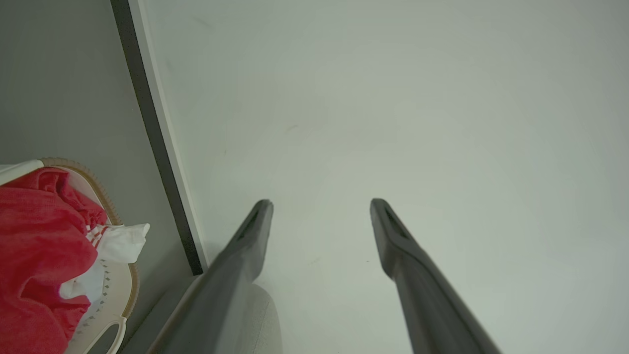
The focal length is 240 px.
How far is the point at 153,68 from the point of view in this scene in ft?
1.78

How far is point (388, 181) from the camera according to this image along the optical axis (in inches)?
24.31

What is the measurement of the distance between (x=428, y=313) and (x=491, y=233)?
755mm

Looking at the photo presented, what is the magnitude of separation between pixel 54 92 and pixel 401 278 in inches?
24.04

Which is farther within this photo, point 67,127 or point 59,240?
point 67,127

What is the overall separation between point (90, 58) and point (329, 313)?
3.268 ft

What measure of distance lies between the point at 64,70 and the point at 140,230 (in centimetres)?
32.6

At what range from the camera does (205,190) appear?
0.69m

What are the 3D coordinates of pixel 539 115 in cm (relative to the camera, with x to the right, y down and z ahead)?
(47.9, -13.3, 50.2)

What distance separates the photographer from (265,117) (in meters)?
0.57

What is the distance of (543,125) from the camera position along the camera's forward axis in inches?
20.04

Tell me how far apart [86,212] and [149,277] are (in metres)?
0.41

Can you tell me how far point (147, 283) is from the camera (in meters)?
0.65

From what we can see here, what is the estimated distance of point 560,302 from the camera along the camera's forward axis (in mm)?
714

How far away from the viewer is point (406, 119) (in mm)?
543

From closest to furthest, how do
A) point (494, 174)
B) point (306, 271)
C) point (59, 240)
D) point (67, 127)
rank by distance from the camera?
point (59, 240) < point (67, 127) < point (494, 174) < point (306, 271)

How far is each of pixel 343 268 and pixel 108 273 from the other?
60.0cm

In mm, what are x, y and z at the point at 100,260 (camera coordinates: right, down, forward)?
(-375, 146, 406)

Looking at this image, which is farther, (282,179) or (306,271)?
(306,271)

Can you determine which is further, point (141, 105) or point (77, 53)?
point (141, 105)

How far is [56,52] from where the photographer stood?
40.3 cm

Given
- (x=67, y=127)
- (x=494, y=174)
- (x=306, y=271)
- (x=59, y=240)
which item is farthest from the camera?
(x=306, y=271)

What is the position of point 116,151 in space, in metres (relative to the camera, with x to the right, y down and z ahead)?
(-0.448, -0.058, 0.538)
